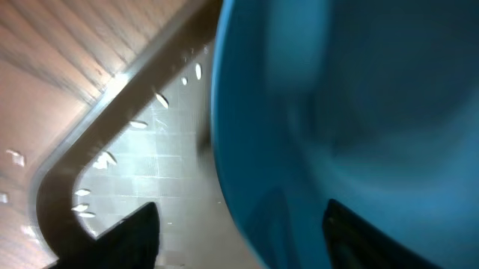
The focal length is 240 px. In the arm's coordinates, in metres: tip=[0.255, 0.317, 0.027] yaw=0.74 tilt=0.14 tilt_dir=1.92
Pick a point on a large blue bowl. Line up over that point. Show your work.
Large blue bowl: at (345, 101)
Where the gripper would land: (236, 222)
Offset right in the image ≈ 0.052 m
Offset up in the image ≈ 0.042 m
Image right, in the arm's axes = (cos(yaw), sin(yaw)) = (cos(0.74), sin(0.74)) = (0.738, 0.674)
Image up, in the arm's axes = (-sin(yaw), cos(yaw)) = (-0.674, 0.738)
Move = offset right × image right + offset up × image up = 0.052 × (0.738, 0.674) + 0.042 × (-0.674, 0.738) = (0.010, 0.066) m
New position = tip + move = (0.255, 0.317) + (0.010, 0.066) = (0.265, 0.383) m
Length of the move = √(0.010² + 0.066²) = 0.067 m
Already lined up (within 0.02 m)? 0.067 ≥ 0.02, so no
